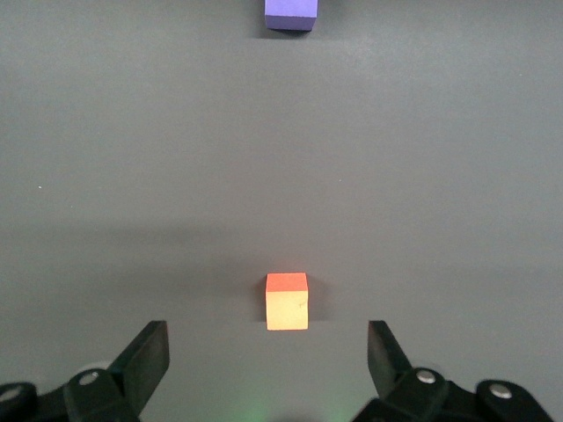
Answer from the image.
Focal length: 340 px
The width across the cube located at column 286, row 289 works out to 60 mm.
